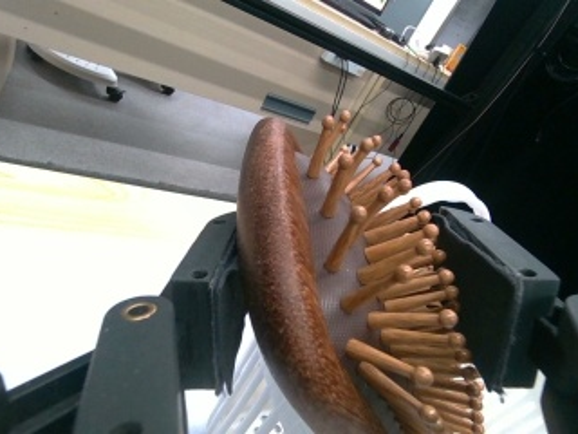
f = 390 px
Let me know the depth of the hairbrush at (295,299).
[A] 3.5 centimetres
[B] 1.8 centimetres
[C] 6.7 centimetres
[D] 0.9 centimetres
[C]
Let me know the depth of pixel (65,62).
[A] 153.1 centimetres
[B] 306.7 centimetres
[A]
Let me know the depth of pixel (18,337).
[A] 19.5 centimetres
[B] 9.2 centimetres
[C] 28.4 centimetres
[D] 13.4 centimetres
[A]
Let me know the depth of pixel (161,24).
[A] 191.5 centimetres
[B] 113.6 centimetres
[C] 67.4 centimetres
[B]
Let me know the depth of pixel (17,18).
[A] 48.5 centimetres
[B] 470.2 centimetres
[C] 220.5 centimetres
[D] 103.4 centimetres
[D]
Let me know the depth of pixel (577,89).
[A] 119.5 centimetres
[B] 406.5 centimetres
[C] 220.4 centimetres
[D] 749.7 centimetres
[A]
